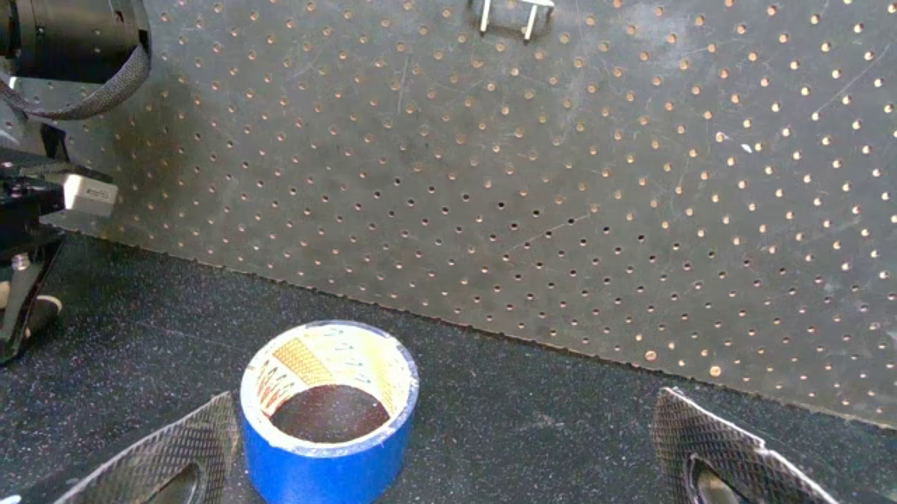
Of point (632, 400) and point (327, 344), point (632, 400) is lower.
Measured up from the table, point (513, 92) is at 18.0 cm.
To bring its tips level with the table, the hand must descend 15.5 cm.
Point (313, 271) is 1.7 cm above the table.
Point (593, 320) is 3.2 cm above the table.
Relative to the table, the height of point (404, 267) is 3.9 cm.
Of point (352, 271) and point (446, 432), point (352, 271) is higher.
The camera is 23.1 cm above the table.
